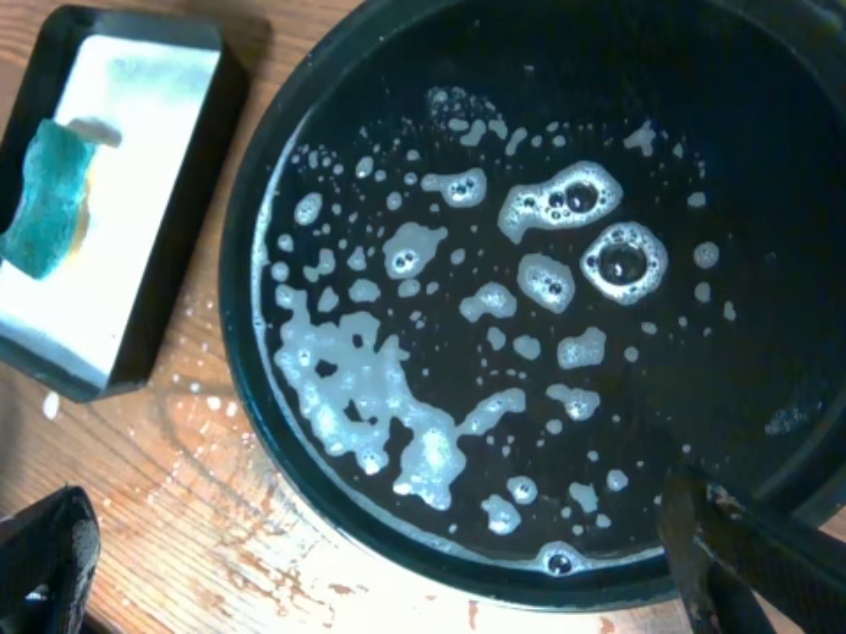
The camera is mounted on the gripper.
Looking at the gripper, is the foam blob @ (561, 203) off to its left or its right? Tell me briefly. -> Confirmed: right.
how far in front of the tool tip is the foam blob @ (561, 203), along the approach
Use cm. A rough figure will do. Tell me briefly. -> Close to 24 cm.
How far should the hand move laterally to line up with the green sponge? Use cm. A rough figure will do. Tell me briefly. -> 24 cm left or so.
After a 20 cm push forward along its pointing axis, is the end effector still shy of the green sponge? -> Yes.
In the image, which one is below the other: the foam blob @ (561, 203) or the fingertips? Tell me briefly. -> In the image, the fingertips are below the foam blob @ (561, 203).
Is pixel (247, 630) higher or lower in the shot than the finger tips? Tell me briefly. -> In the shot, pixel (247, 630) appears lower than the finger tips.
